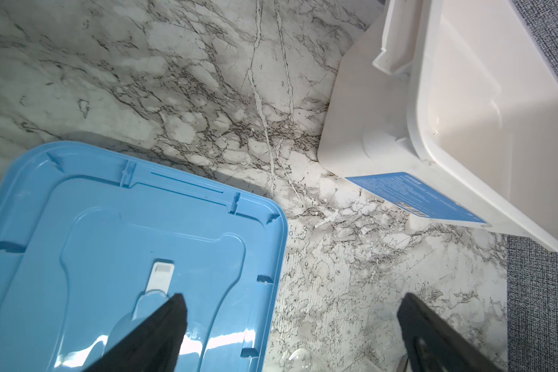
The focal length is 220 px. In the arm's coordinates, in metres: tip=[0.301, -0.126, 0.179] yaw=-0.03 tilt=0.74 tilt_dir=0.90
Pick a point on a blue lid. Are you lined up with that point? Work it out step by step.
Blue lid: at (96, 217)
Where the gripper would land if lowered vertically: (217, 247)
Error right in the picture: about -0.105 m
Error up in the picture: about 0.033 m
Picture right, in the arm's axes = (cos(yaw), sin(yaw)) = (cos(-0.03), sin(-0.03)) = (1.000, -0.030)
Picture up, in the arm's axes = (-sin(yaw), cos(yaw)) = (0.030, 1.000)
Move = error right * picture right + error up * picture up = -0.105 * (1.000, -0.030) + 0.033 * (0.030, 1.000) = (-0.104, 0.036) m
Goal = tip + move = (0.301, -0.126) + (-0.104, 0.036) = (0.197, -0.090) m
Length of the move = sqrt((-0.104)^2 + 0.036^2) = 0.110 m
Lined up (within 0.02 m)? 0.110 >= 0.02, so no
